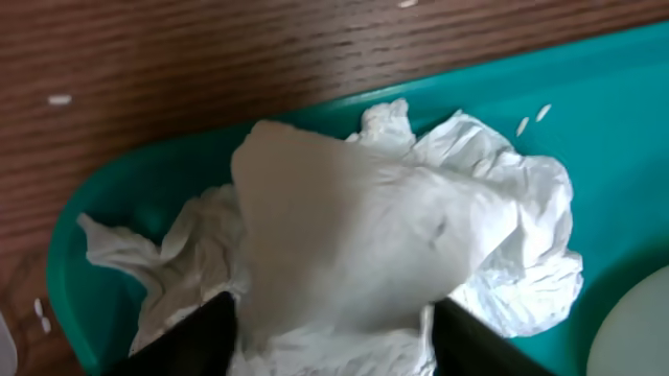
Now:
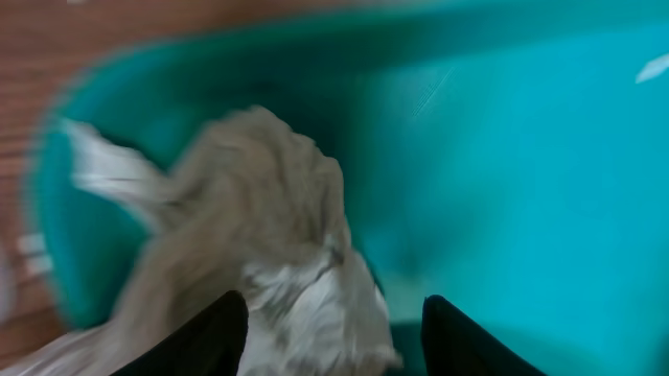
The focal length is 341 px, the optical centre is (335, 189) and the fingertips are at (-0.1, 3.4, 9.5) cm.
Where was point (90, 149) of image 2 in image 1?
[101, 233]
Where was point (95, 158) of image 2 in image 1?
[105, 238]
